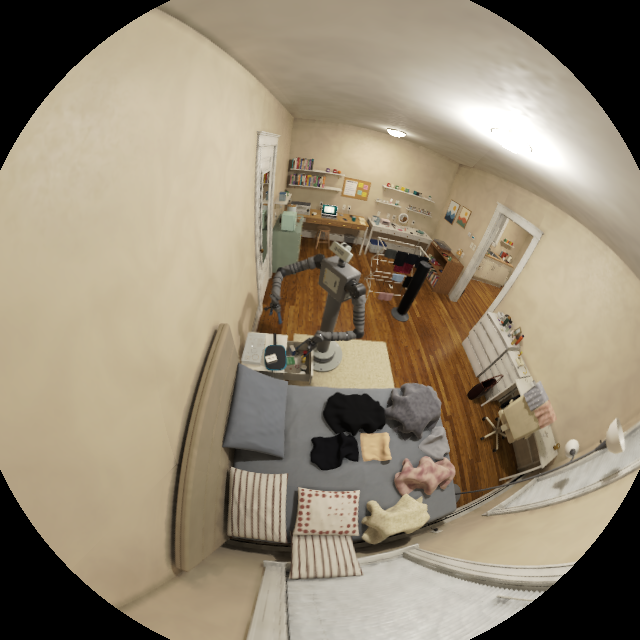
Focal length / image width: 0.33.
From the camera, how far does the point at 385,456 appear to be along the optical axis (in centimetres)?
139.2

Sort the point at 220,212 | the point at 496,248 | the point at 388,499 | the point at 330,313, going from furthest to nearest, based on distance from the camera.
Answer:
1. the point at 496,248
2. the point at 330,313
3. the point at 388,499
4. the point at 220,212

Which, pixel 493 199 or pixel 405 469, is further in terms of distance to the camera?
pixel 493 199

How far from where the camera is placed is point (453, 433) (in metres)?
2.040

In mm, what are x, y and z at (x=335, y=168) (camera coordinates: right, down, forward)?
(324, -3164, 3659)

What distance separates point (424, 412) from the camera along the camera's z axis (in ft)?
5.111

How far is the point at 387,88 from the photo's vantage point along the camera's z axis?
785mm

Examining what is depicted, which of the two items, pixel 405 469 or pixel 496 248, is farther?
pixel 496 248

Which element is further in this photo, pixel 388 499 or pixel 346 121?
pixel 346 121

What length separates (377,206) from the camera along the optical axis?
14.032 feet

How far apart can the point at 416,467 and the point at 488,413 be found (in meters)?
1.895

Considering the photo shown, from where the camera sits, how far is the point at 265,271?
3130 millimetres

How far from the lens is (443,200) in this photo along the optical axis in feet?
13.080

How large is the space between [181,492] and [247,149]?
220.2cm

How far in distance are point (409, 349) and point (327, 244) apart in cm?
309.0

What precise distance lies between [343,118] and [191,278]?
11.646 ft

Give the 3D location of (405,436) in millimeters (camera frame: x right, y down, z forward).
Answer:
(742, 1012, 1555)

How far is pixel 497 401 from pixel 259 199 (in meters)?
4.368

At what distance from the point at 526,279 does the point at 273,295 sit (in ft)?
11.521

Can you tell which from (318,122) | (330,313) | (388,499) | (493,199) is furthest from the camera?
(318,122)

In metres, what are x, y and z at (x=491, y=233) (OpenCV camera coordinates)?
(3.126, -1.577, 2.764)

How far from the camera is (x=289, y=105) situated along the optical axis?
68.99 inches

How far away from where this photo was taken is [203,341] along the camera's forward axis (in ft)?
3.661
